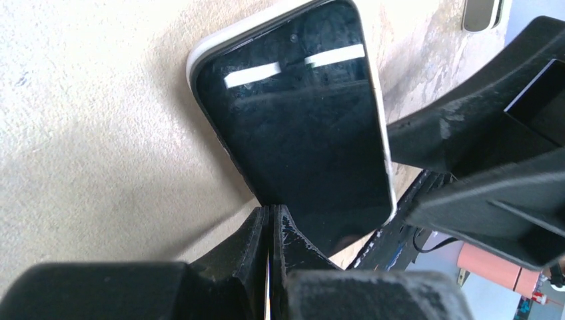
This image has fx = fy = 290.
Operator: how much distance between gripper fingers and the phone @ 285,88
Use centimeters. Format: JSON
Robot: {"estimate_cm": 6.3}
